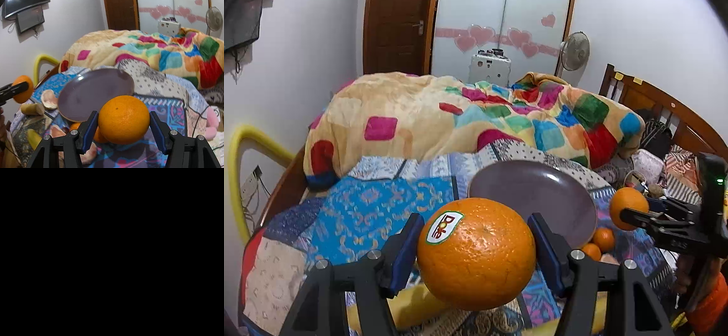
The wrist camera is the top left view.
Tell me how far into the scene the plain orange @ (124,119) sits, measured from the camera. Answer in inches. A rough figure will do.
4in
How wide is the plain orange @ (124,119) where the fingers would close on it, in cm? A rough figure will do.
6cm
